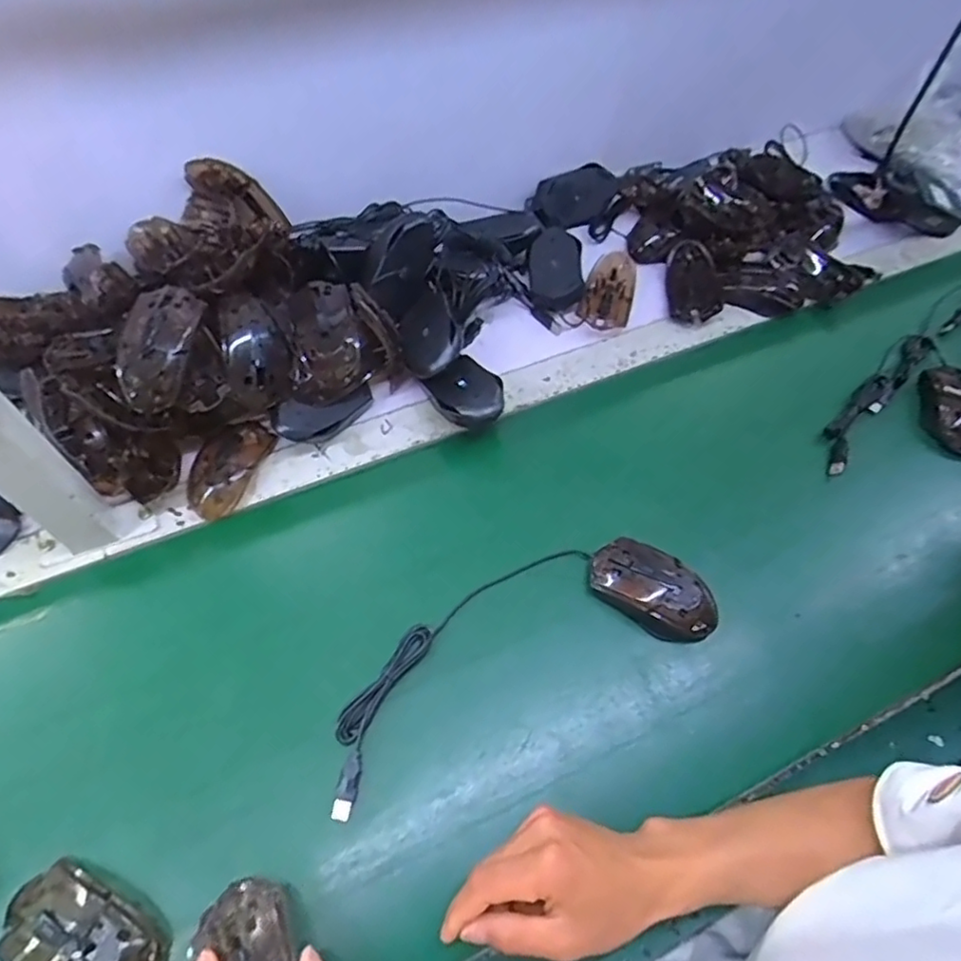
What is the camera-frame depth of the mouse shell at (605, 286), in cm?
73.1
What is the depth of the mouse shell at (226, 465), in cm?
59.7
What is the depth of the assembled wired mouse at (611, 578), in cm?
51.3
